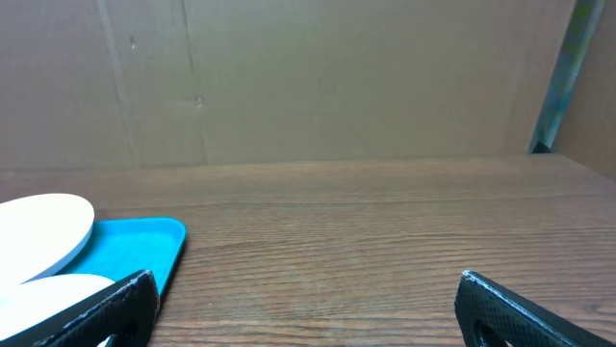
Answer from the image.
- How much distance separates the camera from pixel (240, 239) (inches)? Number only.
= 16.3
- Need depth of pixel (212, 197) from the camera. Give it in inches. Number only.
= 20.4
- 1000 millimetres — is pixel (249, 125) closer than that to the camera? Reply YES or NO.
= YES
